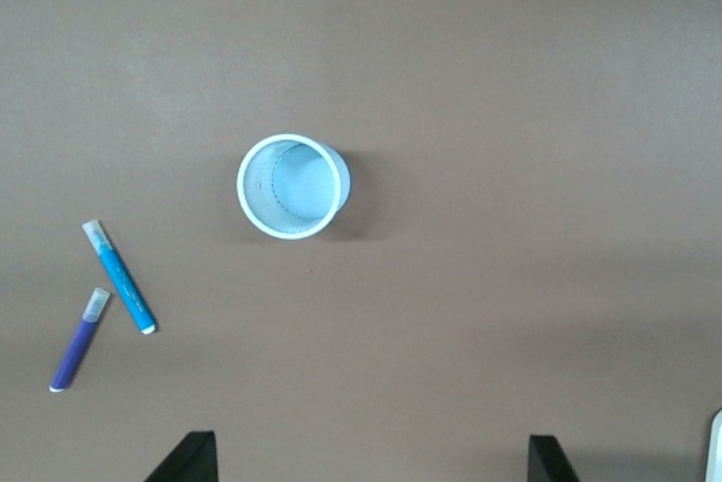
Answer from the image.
The planar move that aligns the end effector with the cup at (293, 178) is 10.9cm left and 9.4cm up.
The forward offset of the cup at (293, 178) from the gripper's fingertips along the gripper's axis is 39.6cm.
